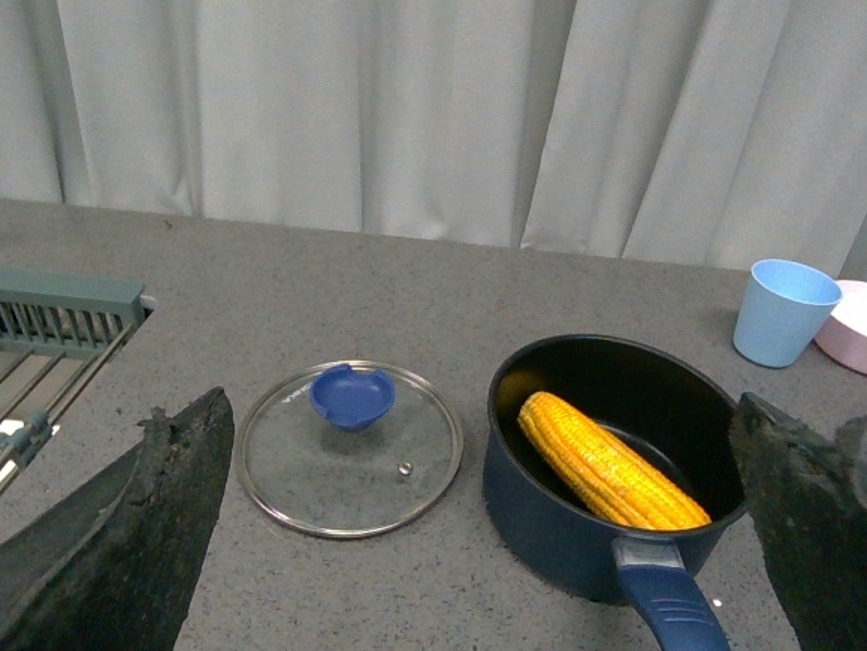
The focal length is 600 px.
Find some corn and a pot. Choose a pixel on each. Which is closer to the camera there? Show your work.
Corn: at (624, 490), depth: about 35.9 cm
Pot: at (637, 389), depth: about 44.8 cm
Depths: 35.9 < 44.8
Closer to the camera: corn
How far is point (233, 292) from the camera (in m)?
0.623
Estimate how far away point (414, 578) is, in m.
0.367
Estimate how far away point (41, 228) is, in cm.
71.3
